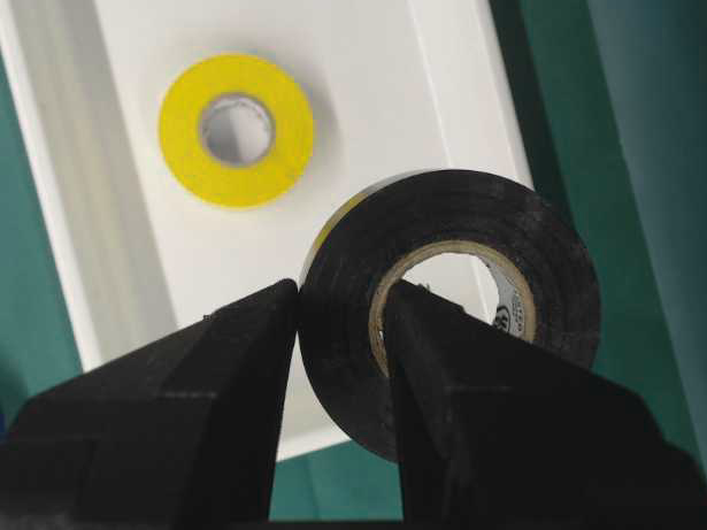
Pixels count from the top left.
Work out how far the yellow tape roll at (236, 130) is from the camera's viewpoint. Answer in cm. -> 36.7 cm.
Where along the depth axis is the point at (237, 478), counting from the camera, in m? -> 0.108 m.
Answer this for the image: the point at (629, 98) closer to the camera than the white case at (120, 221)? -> No.
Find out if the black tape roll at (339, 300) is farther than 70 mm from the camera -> Yes.
